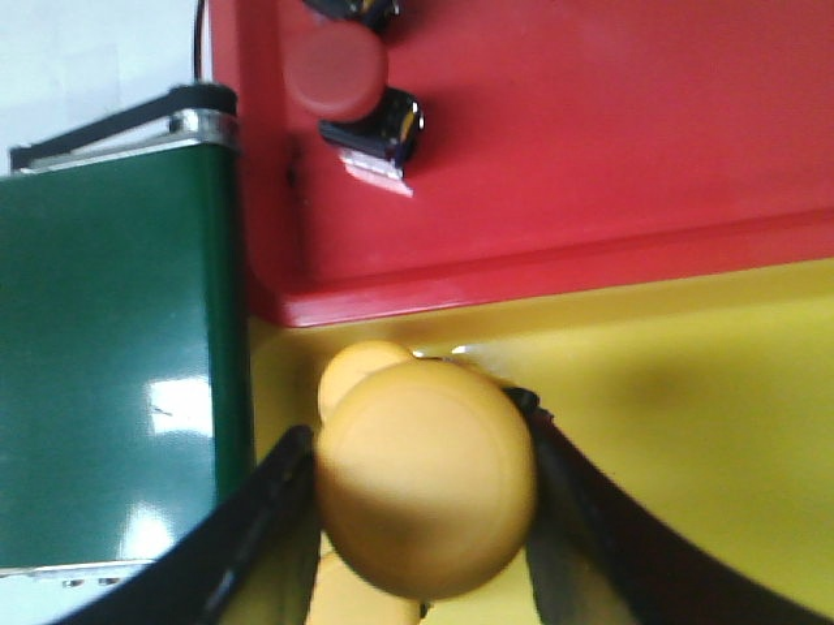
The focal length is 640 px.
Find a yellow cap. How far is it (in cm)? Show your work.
Pixel: (426, 468)
Edge pixels: (426, 361), (426, 599)
Apparent size = 599 - 361 = 238 px
Real size: about 3.7 cm
Distance = focal length * real size / apparent size = 640 * 3.7 / 238 = 9.9 cm
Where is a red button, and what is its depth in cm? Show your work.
Pixel: (336, 65)
Edge pixels: (284, 72), (386, 72)
Apparent size = 386 - 284 = 102 px
Real size: about 3.8 cm
Distance = focal length * real size / apparent size = 640 * 3.8 / 102 = 23.8 cm
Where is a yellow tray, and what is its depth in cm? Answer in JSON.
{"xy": [691, 384], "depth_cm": 26.4}
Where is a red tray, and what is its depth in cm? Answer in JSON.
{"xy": [609, 143], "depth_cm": 28.4}
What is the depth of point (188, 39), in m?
0.33
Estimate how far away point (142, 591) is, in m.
0.07
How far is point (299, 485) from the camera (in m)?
0.09
